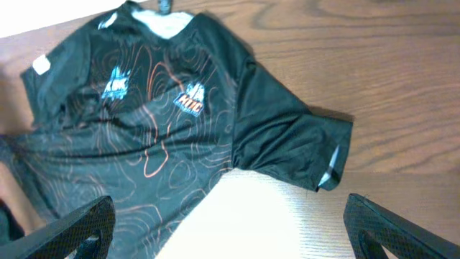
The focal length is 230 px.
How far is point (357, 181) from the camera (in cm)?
35.4
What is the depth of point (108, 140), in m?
0.513
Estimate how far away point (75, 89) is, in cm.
55.0
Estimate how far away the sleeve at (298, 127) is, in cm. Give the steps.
Real span ≈ 19.2 cm
Edge pixels: (236, 109), (349, 143)
Span in the image = √((349 - 236)² + (143 - 109)²) = 118 px
Depth = focal length × real span / span in the image = 230 × 19.2 / 118 = 37.4 cm
